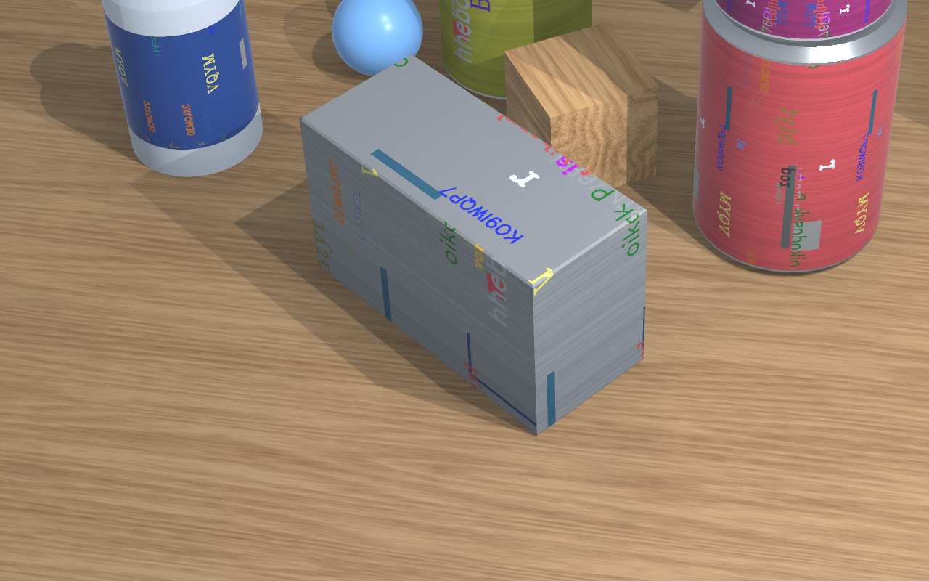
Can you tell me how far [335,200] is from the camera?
2.462ft

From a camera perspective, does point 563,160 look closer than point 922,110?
Yes

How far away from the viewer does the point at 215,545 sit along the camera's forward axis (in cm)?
69.4

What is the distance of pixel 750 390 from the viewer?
73.4cm

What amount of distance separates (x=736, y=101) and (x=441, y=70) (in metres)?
0.190

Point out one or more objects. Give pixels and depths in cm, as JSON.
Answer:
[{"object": "ball", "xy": [376, 33], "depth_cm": 85.0}, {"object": "cube", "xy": [587, 102], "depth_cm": 78.5}]

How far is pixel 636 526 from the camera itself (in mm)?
691

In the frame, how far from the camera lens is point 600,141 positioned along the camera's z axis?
31.42 inches

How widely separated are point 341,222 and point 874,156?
0.202 meters

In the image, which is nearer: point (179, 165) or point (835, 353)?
point (835, 353)

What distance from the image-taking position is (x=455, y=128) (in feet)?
2.397

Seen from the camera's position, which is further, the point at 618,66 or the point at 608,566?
the point at 618,66

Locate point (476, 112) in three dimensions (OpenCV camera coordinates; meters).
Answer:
(0.004, -0.066, 0.737)

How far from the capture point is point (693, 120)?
84.6cm

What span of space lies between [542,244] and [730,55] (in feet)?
0.336

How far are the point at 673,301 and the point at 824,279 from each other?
0.060 m

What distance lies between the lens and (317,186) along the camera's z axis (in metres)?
0.756

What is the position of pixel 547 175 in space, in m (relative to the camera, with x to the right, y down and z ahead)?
(0.030, -0.041, 0.709)
